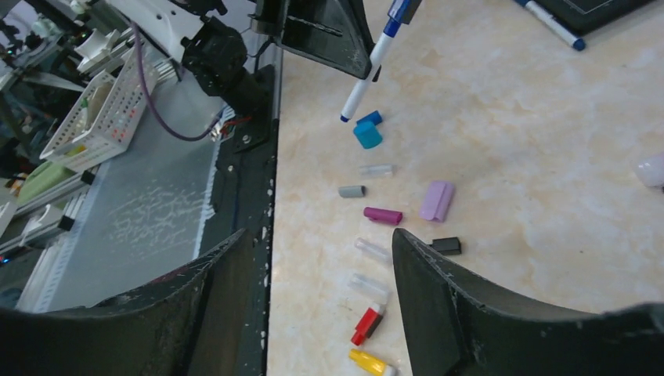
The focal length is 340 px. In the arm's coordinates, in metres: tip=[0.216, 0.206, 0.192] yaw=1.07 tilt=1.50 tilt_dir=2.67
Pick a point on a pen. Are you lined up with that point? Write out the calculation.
Pen: at (575, 42)
Going straight down, the gripper lands at: (424, 328)
Offset right in the image: about 0.201 m
Offset up in the image: about 0.248 m
Image right, in the arm's axes = (cos(yaw), sin(yaw)) = (cos(1.07), sin(1.07)) = (0.480, 0.877)
Image up, in the arm's axes = (-sin(yaw), cos(yaw)) = (-0.877, 0.480)
Move = offset right * image right + offset up * image up = 0.201 * (0.480, 0.877) + 0.248 * (-0.877, 0.480) = (-0.121, 0.295) m
New position = tip + move = (0.216, 0.206) + (-0.121, 0.295) = (0.095, 0.501) m
Length of the move = sqrt((-0.121)^2 + 0.295^2) = 0.319 m
Lined up (within 0.02 m)? 0.319 >= 0.02, so no
